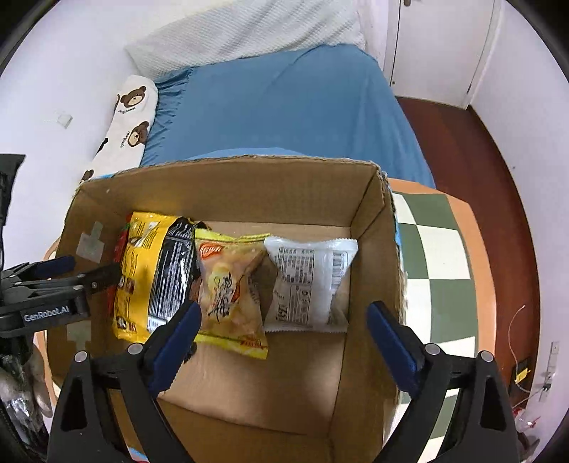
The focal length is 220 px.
Question: Let me know the depth of point (416, 236).
Answer: 23.8 cm.

Question: Need to know if point (209, 122) is further from the camera than point (278, 307). (Y/N)
Answer: Y

Question: quick check: point (150, 330) or point (366, 335) closer to cam?
Answer: Point (366, 335) is nearer the lens.

Question: Estimate depth: point (185, 287).
Answer: About 20.6 cm.

